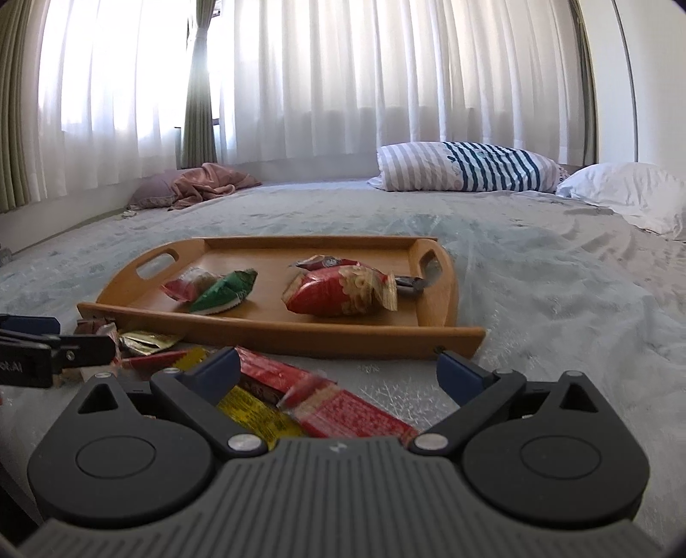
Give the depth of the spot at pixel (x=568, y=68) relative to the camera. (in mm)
1208 mm.
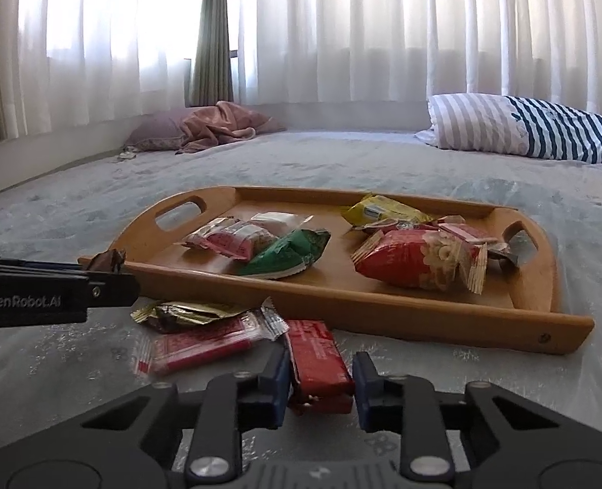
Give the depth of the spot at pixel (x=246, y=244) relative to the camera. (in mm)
288 mm.
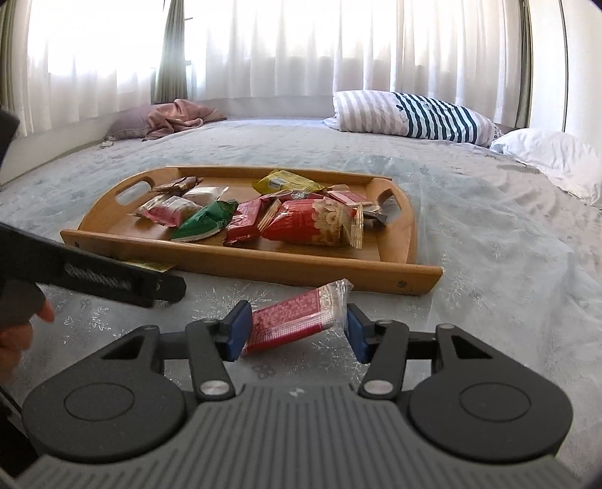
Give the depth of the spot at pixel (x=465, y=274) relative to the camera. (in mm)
215 mm.
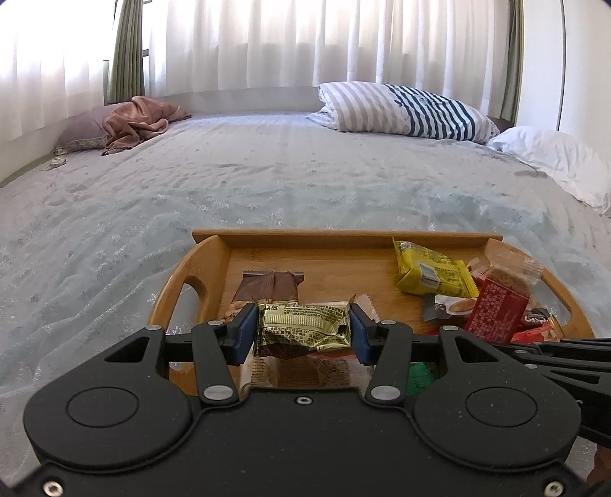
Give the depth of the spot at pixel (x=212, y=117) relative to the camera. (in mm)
1283 mm.
